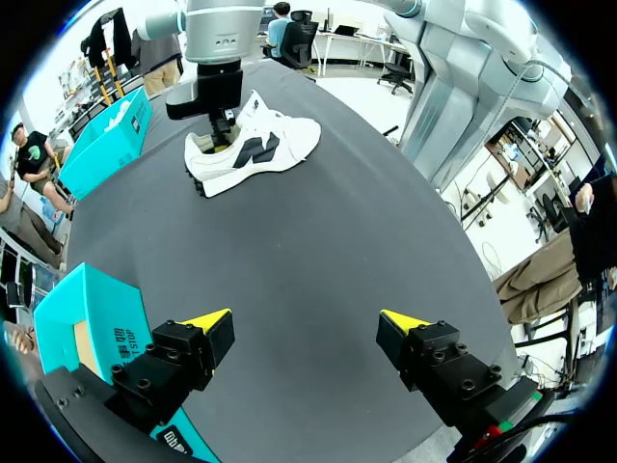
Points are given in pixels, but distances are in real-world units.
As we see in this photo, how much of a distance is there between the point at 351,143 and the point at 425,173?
48.2cm

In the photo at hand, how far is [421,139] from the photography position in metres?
0.620

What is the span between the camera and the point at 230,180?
35.8 cm

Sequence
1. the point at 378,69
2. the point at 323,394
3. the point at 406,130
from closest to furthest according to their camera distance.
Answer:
the point at 323,394 → the point at 406,130 → the point at 378,69

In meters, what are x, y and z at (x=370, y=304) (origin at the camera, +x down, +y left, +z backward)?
(0.105, -0.098, -0.292)

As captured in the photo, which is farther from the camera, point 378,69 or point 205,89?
point 378,69

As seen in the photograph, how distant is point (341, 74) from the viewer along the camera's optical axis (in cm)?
248.1

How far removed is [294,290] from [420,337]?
0.239 metres

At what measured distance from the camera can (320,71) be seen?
234.4cm

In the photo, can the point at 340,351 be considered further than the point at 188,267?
No

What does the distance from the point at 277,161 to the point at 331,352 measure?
34.5 centimetres

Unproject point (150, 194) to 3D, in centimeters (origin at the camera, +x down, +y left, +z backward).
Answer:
(-9.5, 35.4, -35.5)

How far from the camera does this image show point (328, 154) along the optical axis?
1.400 feet

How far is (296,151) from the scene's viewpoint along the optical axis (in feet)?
1.259

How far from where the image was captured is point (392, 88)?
2465 millimetres

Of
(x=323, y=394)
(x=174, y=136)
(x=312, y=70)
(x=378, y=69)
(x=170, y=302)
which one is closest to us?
(x=323, y=394)

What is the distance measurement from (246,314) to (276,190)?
8.92 inches

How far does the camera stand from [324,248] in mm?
329

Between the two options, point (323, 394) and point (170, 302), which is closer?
point (323, 394)

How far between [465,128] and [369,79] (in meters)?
3.071

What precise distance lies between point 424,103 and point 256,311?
80.6 cm

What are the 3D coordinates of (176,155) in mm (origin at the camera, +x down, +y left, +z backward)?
(-205, 330, -411)

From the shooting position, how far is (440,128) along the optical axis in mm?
537
